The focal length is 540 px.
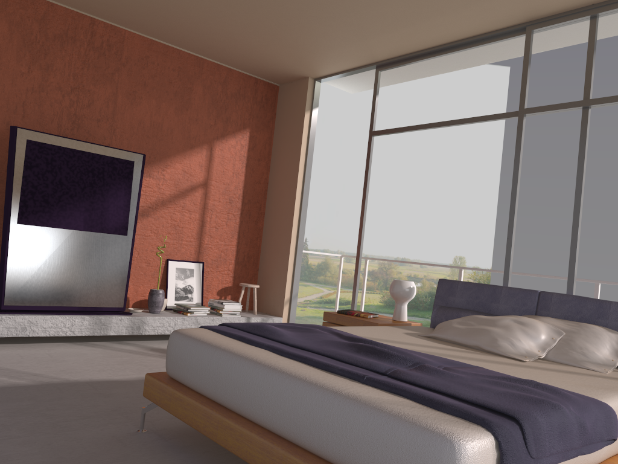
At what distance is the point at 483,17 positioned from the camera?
447 centimetres

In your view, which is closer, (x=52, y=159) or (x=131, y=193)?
(x=52, y=159)

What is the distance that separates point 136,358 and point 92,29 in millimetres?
3243

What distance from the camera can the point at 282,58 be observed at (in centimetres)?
593

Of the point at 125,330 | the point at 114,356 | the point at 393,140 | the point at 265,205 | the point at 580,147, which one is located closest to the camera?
the point at 580,147

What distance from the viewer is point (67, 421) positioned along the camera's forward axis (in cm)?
289

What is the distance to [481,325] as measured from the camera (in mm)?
3375

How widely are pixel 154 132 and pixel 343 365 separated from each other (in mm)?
4280

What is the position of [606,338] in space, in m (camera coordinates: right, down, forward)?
(1.75, 0.62, 3.14)

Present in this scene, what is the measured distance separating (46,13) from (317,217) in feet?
61.0

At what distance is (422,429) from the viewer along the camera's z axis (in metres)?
1.61

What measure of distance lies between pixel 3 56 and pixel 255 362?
13.7 ft

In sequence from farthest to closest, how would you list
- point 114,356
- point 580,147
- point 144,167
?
point 144,167
point 114,356
point 580,147

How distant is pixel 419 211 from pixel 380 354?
21623mm

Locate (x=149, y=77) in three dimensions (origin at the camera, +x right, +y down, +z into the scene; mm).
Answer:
(-1704, -1653, 5714)

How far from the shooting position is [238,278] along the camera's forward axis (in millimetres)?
6555

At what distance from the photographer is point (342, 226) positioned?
2336 cm

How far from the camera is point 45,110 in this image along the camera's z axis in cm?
506

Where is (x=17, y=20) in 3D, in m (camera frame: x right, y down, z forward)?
(-2.65, -1.92, 4.88)

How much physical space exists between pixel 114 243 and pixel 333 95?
1971cm

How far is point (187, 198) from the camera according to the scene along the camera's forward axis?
19.9ft

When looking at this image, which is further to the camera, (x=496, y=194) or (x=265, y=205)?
(x=496, y=194)

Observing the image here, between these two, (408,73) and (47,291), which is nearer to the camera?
(47,291)
